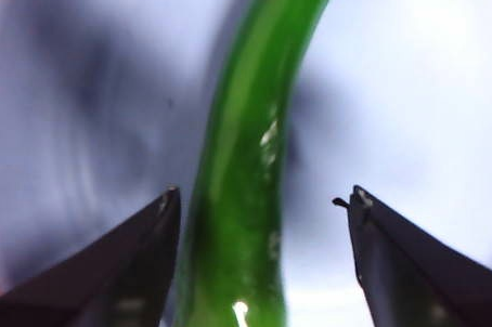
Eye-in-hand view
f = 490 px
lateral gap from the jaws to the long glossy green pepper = Left 9 millimeters.
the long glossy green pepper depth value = 132 millimeters.
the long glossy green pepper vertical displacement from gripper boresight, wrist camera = Down 27 millimeters.
